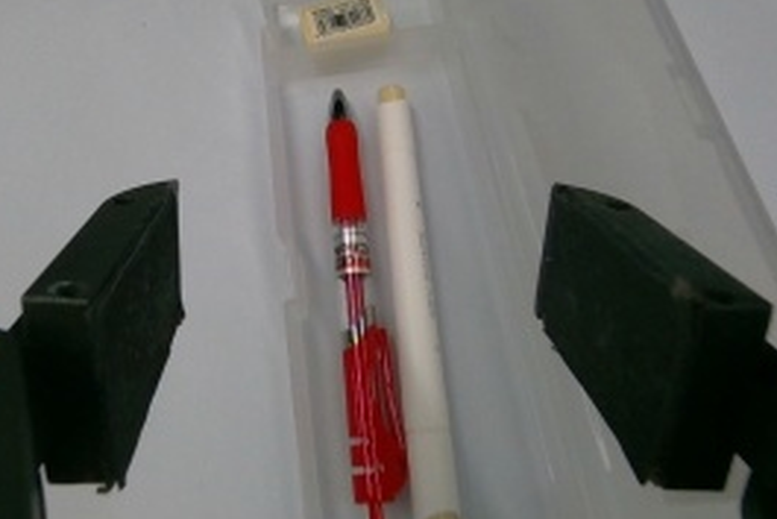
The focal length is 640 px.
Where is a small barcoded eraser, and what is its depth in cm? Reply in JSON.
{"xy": [347, 19], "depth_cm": 25.2}
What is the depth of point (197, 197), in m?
0.24
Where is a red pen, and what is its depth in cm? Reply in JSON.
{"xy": [373, 414], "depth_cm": 18.7}
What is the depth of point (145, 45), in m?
0.28
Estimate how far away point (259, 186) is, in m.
0.24
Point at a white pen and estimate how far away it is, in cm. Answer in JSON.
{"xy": [420, 379], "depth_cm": 19.2}
